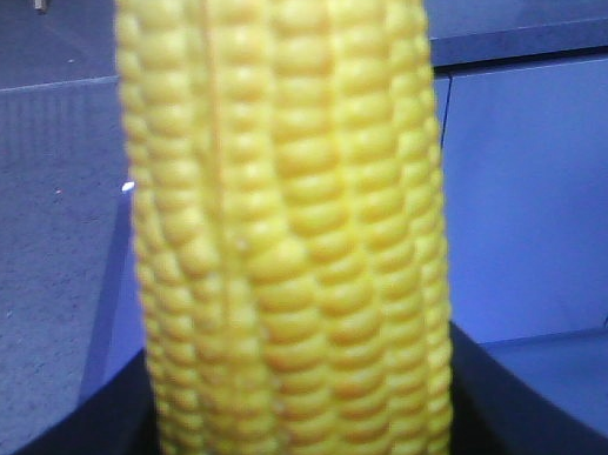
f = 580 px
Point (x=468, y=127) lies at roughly 841 mm from the camera.
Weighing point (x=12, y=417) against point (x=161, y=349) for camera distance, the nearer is point (x=161, y=349).
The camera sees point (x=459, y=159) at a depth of 881 mm.
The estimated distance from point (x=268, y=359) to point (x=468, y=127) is 818 mm.
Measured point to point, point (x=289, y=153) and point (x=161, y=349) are 34 mm apart.
